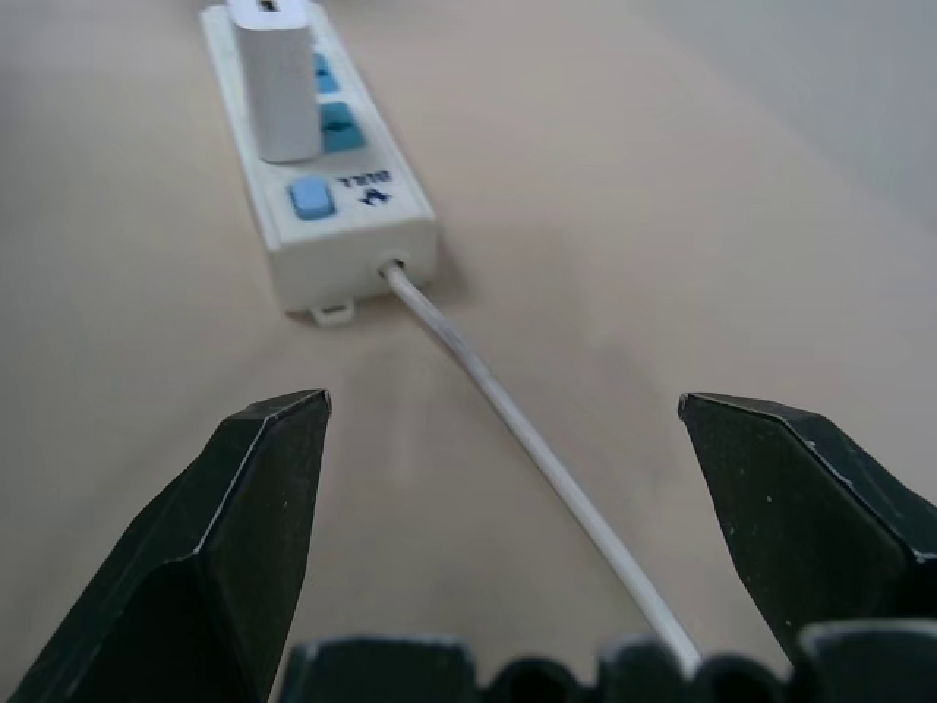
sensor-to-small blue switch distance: 18.9 centimeters
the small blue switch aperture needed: 1.3 centimeters
